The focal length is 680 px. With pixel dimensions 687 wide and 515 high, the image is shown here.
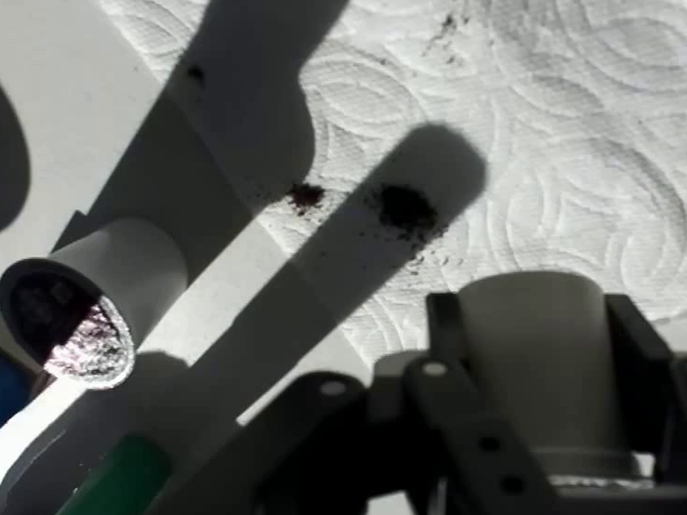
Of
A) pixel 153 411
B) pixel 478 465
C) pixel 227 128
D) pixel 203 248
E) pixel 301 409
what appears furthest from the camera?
pixel 153 411

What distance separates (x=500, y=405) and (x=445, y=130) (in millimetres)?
93

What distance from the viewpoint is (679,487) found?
96mm

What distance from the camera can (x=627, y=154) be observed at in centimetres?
18.3

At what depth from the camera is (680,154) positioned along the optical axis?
17.8 centimetres

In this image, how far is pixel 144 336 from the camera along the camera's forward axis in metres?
0.24

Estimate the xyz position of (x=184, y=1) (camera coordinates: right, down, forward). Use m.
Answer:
(-0.047, -0.076, 0.208)

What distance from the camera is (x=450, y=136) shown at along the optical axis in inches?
7.82

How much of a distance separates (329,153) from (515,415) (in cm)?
11.2

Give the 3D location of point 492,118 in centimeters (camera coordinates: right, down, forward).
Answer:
(4.2, -4.0, 19.2)

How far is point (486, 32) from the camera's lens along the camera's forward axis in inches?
7.13

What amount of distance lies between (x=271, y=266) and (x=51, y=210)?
91mm

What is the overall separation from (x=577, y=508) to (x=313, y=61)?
5.96 inches

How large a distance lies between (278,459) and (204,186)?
0.15 meters

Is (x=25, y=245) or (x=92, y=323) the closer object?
(x=92, y=323)

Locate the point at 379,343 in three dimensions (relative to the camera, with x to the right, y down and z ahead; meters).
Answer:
(0.013, 0.031, 0.246)

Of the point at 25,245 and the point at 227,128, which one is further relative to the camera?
the point at 25,245

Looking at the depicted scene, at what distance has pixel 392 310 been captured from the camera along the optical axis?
0.776ft

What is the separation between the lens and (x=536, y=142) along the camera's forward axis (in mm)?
190

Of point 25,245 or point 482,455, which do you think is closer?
point 482,455

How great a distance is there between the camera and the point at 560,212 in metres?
0.20

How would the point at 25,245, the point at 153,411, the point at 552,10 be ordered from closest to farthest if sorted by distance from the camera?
the point at 552,10
the point at 25,245
the point at 153,411

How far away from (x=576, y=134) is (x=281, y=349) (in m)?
0.14
